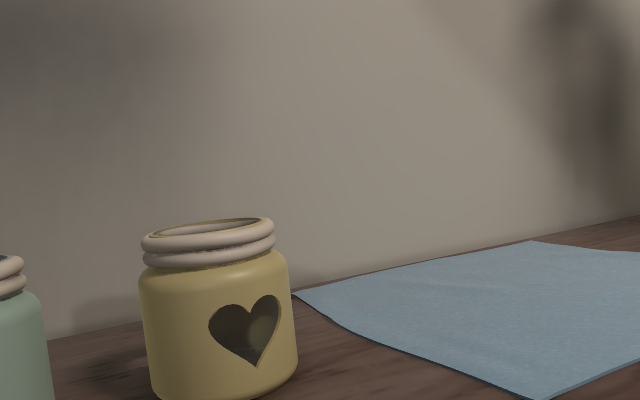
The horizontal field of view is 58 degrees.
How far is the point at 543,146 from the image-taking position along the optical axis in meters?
0.468

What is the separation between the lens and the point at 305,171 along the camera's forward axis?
383mm

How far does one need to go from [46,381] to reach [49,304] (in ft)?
0.454

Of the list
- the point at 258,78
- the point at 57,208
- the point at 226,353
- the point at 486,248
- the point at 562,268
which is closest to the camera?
the point at 226,353

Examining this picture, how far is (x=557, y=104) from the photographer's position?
1.552ft

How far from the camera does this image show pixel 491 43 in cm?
44.3

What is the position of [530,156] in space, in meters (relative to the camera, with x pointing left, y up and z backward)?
(-0.167, 0.035, -0.463)

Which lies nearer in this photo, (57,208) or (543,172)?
(57,208)

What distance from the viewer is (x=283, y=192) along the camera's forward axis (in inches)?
14.84

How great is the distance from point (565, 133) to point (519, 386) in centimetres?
33.8

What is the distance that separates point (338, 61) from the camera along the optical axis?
39.1cm

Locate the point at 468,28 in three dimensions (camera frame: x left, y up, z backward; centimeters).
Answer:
(-11.1, 12.8, -43.4)

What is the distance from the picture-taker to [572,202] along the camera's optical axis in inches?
19.01

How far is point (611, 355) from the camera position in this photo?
20.8 cm

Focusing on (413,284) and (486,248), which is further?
(486,248)

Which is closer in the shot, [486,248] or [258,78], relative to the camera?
[258,78]

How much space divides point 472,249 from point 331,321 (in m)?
0.186

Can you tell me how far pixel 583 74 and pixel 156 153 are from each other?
35.4cm

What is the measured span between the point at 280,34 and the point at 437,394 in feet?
0.837

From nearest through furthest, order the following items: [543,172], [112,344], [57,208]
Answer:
[112,344], [57,208], [543,172]

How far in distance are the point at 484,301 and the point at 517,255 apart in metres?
0.113

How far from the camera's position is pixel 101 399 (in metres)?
0.224

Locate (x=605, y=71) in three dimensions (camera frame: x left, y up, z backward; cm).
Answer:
(-24.2, 10.9, -49.4)
